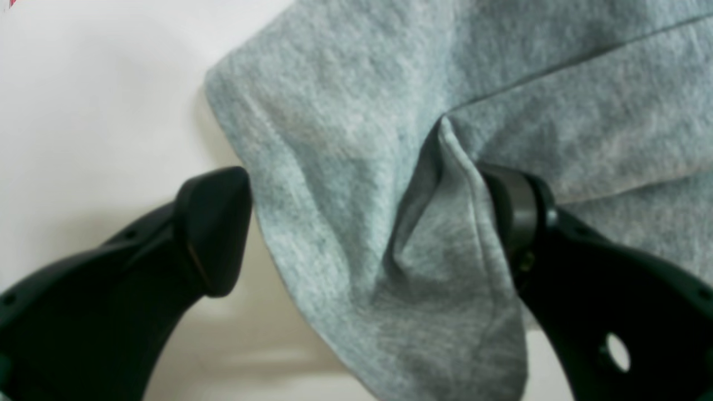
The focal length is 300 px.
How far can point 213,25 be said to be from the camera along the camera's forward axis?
0.430ft

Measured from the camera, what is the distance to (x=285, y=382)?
0.175 m

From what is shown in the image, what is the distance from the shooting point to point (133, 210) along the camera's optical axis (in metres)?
0.167

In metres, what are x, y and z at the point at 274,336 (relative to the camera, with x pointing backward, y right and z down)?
(-0.169, -0.049, 0.074)

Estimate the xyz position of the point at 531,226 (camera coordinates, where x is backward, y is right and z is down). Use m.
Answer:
(-0.071, 0.040, 0.005)

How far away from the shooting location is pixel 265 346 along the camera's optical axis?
172 mm

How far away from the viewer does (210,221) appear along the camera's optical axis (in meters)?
0.078

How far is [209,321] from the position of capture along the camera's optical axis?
0.176 meters

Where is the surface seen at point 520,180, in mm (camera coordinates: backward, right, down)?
(-74, 39, -6)

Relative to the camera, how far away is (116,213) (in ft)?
0.552

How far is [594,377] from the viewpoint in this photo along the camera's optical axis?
0.062m

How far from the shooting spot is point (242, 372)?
181mm
